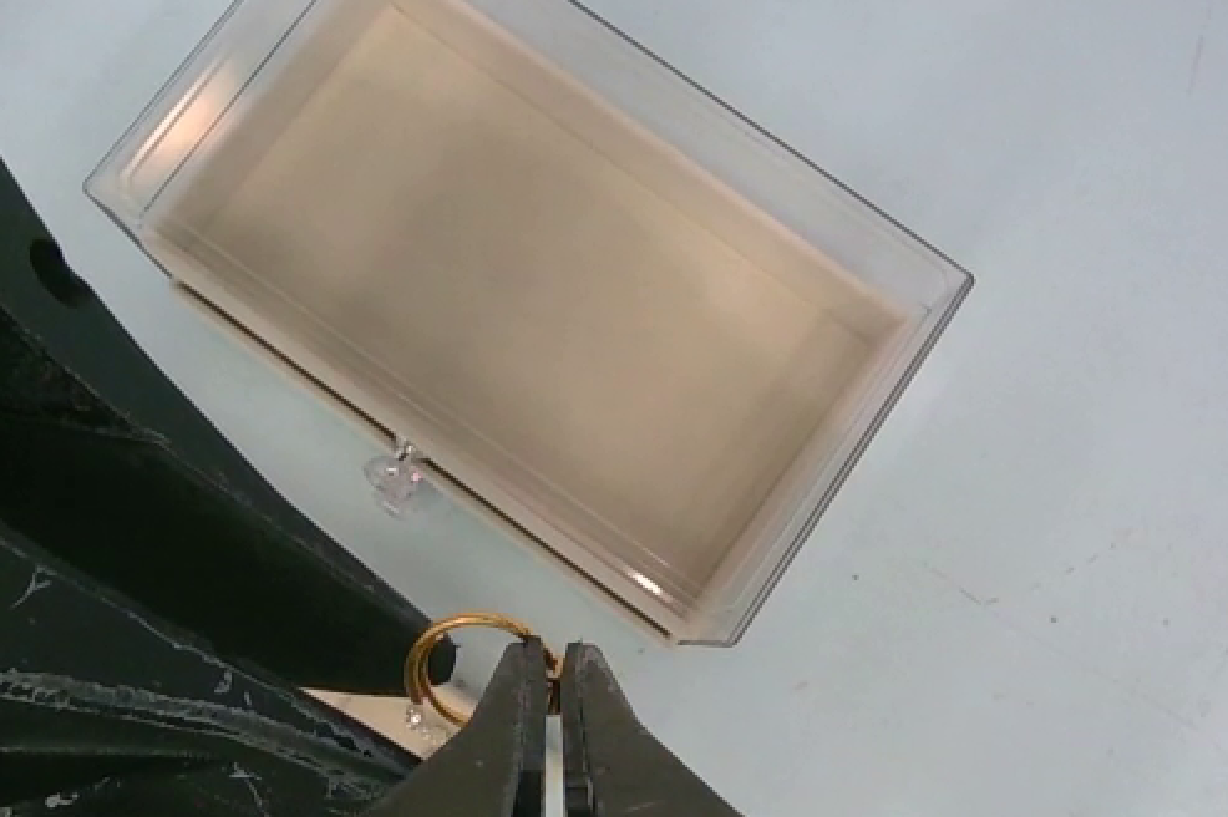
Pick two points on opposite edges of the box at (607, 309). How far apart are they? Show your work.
Actual span ~ 24.6 cm
Edge pixels: (208, 37), (846, 473)
Span in the image = sqrt((846 - 208)**2 + (473 - 37)**2) = 773 px
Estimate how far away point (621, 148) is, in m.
0.343
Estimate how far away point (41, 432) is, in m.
0.119
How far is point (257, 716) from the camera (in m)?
0.117
